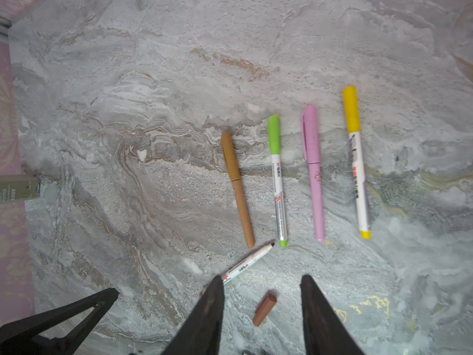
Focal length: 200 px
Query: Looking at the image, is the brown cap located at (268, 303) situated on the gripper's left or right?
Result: I'm going with right.
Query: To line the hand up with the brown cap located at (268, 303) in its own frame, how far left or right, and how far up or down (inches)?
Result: The sideways and vertical offset from the gripper's axis to the brown cap located at (268, 303) is 0.4 inches right and 5.9 inches down.
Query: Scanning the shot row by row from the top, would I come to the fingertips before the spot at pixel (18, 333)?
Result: Yes.
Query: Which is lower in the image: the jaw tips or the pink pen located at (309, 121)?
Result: The jaw tips are lower in the image.
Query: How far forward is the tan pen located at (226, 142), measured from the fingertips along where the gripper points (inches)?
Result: It's 6.9 inches.
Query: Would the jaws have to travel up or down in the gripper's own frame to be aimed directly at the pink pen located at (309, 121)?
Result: In the end effector's frame, pointing straight at the pink pen located at (309, 121) requires the gripper to move up.
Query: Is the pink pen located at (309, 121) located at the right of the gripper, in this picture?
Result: yes
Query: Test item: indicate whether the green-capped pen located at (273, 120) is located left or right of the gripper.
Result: Should be right.
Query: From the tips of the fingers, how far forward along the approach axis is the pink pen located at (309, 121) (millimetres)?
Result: 150 millimetres forward.
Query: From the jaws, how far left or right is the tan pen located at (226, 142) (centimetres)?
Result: 4.0 centimetres left to line up with the tan pen located at (226, 142).
